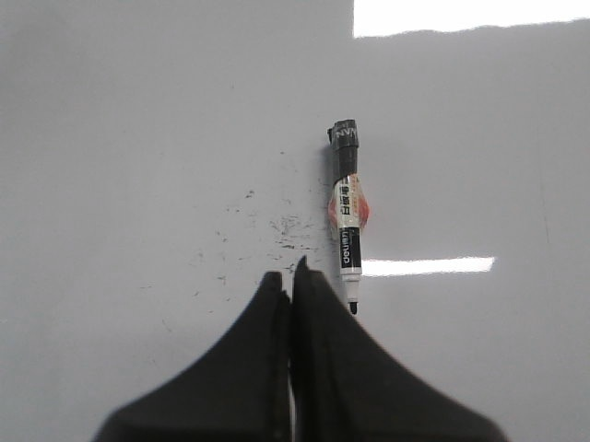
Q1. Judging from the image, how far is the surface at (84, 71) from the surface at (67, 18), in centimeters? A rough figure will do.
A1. 5

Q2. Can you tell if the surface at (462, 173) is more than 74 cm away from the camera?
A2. No

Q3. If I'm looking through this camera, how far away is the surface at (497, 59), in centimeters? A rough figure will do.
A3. 36

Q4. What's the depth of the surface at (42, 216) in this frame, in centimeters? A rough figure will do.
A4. 35

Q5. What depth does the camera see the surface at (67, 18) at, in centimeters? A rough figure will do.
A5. 38

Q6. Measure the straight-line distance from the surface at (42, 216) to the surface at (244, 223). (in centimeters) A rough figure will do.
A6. 15

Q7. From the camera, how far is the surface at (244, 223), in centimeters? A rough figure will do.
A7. 34

